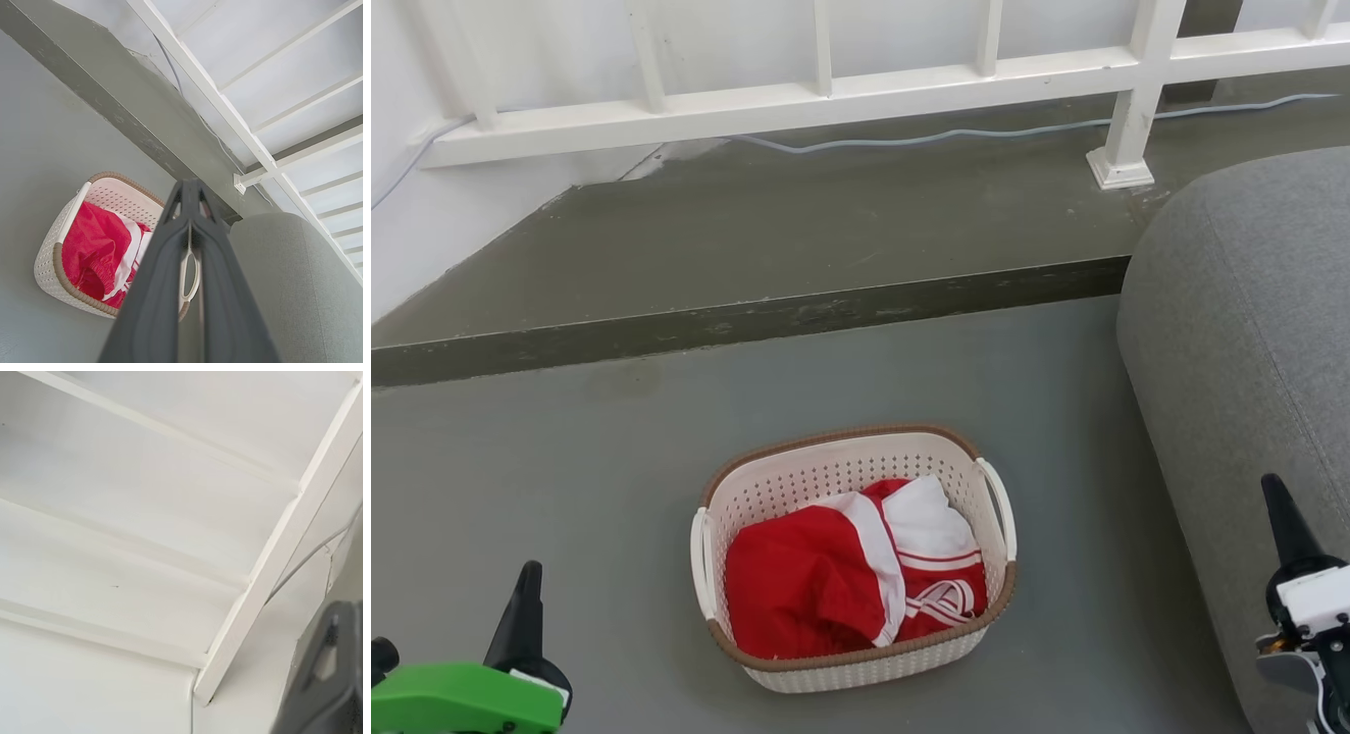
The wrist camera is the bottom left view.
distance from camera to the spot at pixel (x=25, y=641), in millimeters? 957 millimeters
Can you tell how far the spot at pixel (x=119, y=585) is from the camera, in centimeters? 101.5 centimeters
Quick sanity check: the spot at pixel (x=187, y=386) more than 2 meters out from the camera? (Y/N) N
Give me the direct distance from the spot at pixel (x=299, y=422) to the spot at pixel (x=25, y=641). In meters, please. 0.631 meters
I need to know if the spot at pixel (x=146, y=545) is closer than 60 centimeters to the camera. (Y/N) N
